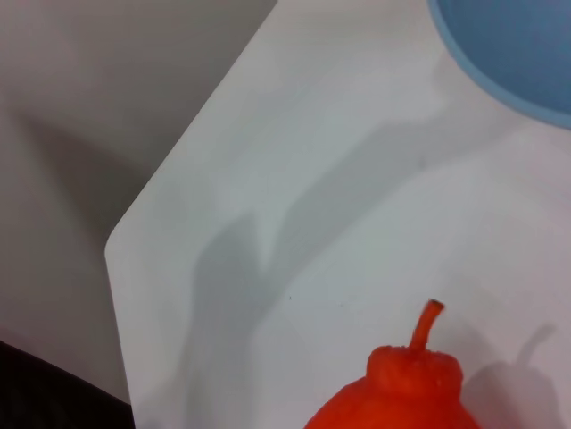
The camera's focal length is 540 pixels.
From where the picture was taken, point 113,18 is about 1.27 m away.
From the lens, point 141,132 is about 1.49 m away.
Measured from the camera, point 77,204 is 1.57 m away.
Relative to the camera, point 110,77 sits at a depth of 1.37 m.
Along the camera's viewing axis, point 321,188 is 0.41 m out.
